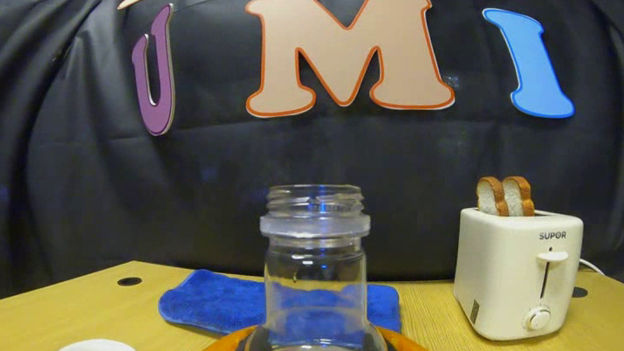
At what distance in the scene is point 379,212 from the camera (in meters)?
0.520

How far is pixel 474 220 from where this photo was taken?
15.43 inches

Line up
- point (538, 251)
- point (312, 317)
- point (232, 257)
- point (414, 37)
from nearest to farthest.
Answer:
point (312, 317) → point (538, 251) → point (414, 37) → point (232, 257)

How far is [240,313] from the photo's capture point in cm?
33.4

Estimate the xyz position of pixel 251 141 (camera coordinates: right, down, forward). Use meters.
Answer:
(-0.125, -0.081, 0.569)

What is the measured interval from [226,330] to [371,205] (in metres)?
0.359

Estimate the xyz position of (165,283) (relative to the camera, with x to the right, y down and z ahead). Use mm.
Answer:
(-323, 253, 501)

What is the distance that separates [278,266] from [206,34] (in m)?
0.696

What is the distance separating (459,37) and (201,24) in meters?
0.606

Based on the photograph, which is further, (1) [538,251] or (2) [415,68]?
(2) [415,68]

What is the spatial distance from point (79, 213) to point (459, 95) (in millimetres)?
1024

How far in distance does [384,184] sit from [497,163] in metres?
0.241

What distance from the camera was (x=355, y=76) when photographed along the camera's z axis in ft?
1.706

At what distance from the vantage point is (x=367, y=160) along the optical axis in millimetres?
524

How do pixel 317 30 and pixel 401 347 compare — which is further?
pixel 317 30

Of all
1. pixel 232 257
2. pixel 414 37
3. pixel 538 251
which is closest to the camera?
pixel 538 251

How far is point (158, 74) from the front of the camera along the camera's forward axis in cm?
56.7

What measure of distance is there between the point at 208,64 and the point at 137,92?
21.9 centimetres

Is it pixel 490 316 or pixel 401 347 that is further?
pixel 490 316

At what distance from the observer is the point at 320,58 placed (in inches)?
20.96

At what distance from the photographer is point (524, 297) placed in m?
0.244

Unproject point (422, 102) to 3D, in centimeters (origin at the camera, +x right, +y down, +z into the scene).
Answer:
(21.3, -16.7, 49.8)

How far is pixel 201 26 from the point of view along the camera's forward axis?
0.572 meters
